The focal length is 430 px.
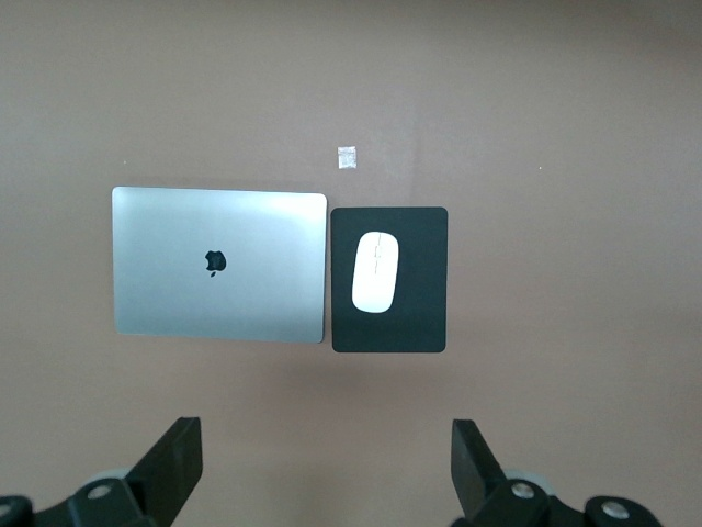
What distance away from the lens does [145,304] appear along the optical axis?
0.612 metres

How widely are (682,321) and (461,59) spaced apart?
1.575ft

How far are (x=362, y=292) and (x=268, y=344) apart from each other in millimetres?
157

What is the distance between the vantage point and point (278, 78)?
58.0 centimetres

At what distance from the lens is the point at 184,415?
635 mm

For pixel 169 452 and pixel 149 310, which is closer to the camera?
pixel 169 452

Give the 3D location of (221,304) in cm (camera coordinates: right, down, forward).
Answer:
(-19.0, 5.2, 60.6)

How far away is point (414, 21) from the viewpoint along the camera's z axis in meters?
0.567

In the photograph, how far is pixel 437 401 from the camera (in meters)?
0.621

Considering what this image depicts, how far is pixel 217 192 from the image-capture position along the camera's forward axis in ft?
1.934

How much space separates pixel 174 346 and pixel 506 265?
49.4cm

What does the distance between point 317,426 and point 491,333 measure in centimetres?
29.0

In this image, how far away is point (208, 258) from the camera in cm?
59.8

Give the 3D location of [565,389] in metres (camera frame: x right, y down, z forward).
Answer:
(0.306, 0.175, 0.613)

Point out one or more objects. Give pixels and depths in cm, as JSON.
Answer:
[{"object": "small pale scrap", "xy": [348, 158], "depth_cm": 58.9}]

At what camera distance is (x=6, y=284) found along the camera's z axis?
625 millimetres

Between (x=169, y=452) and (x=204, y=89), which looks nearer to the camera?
(x=169, y=452)
